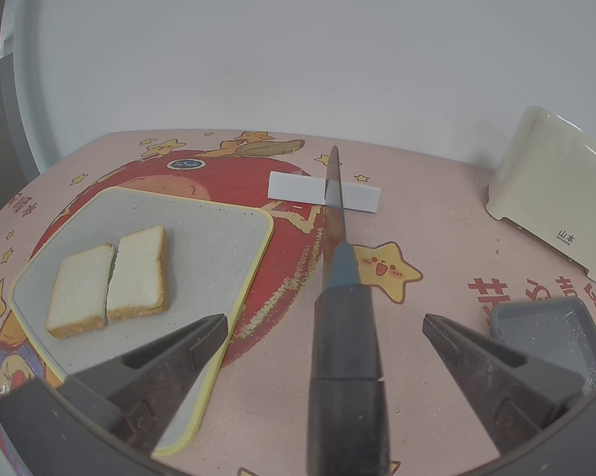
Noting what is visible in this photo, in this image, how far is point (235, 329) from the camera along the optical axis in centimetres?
12.5

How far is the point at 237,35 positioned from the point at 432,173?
42.9 cm

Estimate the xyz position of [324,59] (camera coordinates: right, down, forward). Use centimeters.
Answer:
(3.7, -30.6, 28.0)

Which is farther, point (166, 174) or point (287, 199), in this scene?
point (166, 174)

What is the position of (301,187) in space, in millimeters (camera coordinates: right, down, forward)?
(3, -51, 210)

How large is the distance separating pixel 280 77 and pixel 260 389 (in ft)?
1.409

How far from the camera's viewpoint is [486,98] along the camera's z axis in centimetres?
24.4

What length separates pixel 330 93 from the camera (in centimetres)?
31.9

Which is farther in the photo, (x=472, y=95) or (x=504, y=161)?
(x=472, y=95)

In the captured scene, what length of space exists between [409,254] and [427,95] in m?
0.325

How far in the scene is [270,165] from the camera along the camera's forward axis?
0.281 meters

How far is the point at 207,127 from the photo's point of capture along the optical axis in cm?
40.3

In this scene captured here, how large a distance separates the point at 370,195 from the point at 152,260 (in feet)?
0.657

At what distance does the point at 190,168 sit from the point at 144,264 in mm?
182

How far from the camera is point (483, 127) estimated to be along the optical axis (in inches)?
11.14

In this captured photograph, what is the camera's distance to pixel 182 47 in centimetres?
29.0

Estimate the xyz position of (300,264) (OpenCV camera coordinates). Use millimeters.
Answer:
(2, 21, 162)

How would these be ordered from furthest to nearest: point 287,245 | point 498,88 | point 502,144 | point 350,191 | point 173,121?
point 173,121
point 502,144
point 498,88
point 350,191
point 287,245

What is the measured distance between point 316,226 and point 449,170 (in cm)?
30.0

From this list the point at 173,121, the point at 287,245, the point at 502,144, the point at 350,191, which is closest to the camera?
the point at 287,245

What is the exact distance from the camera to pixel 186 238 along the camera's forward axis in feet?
0.573

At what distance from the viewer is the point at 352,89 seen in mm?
307

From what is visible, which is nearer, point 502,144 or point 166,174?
point 166,174
